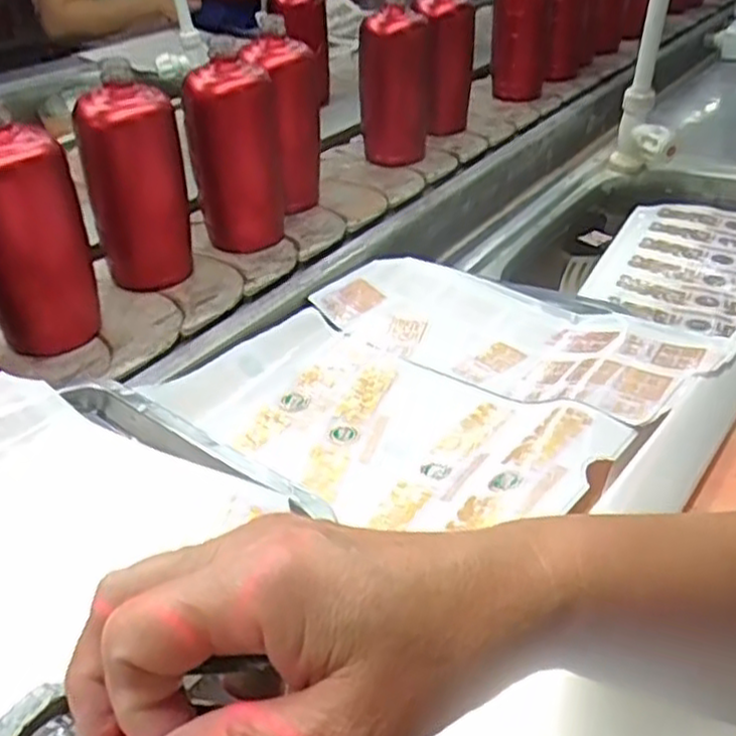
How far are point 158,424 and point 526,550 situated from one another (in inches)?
12.01

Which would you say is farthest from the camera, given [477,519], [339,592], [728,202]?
[728,202]

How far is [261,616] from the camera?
0.612ft

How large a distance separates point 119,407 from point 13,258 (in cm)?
17.0

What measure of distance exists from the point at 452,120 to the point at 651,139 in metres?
0.259

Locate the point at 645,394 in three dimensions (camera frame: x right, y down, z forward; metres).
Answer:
(0.194, 0.018, 0.528)

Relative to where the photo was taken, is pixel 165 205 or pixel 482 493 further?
pixel 165 205

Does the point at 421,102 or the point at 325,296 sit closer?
the point at 325,296

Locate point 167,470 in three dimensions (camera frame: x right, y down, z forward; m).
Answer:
(-0.118, 0.060, 0.448)

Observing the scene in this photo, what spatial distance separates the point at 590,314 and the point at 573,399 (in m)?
0.132

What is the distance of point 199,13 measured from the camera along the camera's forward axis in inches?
71.49

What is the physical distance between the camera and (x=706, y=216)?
0.907 metres

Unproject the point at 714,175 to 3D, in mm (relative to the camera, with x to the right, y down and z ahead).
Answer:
(444, -247, 972)

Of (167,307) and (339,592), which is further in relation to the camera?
(167,307)

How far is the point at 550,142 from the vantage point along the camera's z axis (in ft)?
3.454

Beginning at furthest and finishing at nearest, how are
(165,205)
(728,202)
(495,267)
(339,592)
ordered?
1. (728,202)
2. (495,267)
3. (165,205)
4. (339,592)

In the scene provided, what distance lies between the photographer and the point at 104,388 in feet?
1.648

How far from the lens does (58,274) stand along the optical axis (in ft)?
1.964

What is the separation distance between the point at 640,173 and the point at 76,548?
834 mm

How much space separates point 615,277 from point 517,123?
1.187 feet

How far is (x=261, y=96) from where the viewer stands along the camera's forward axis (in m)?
0.696

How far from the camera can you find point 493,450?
0.506m

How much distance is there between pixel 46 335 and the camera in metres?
0.619
